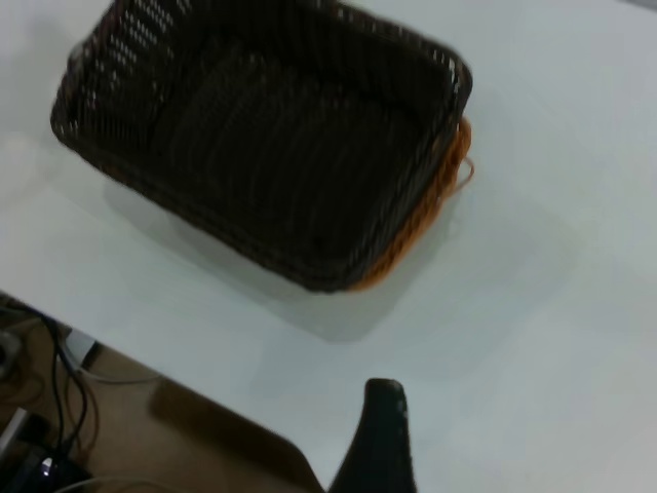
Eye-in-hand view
depth to the black basket located at (x=267, y=134)	56 centimeters
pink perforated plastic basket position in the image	Not found
3D dist the spot at pixel (x=181, y=46) to the spot at pixel (x=520, y=241)	36 centimeters
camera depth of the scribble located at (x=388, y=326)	No scribble visible
camera depth of the spot at pixel (x=106, y=282)	59 centimeters
